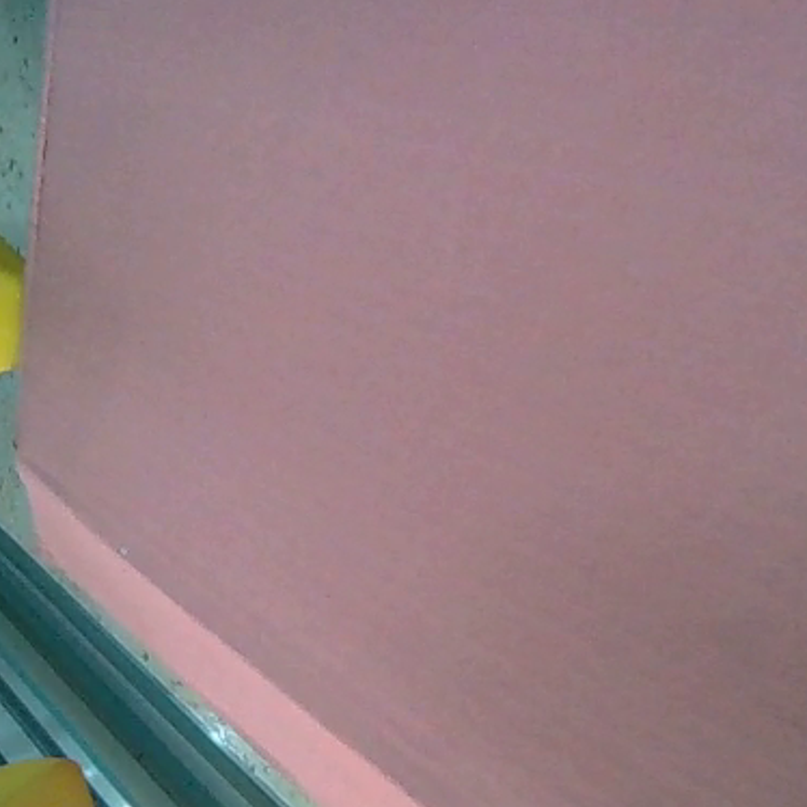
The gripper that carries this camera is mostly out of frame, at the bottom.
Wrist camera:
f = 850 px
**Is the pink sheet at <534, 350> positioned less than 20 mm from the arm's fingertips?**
No.

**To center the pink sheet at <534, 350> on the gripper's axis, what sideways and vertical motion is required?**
Right: 3 mm / up: 41 mm.

